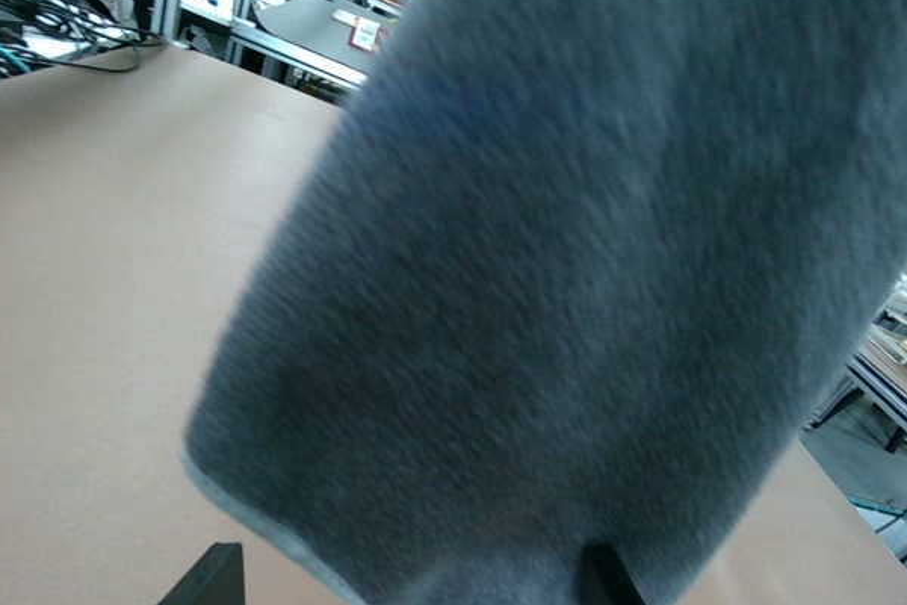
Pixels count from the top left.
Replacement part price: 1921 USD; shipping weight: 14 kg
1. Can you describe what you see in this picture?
A dark grey, fuzzy piece of cloth hangs in front of the camera over a light tan tabletop, with black gripper tips at the bottom edge and cables and other tables in the background.
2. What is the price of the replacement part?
The replacement part costs 1921 USD.
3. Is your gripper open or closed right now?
My gripper is open, with its two fingers spread apart.
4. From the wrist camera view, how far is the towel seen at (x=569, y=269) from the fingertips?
9.6cm
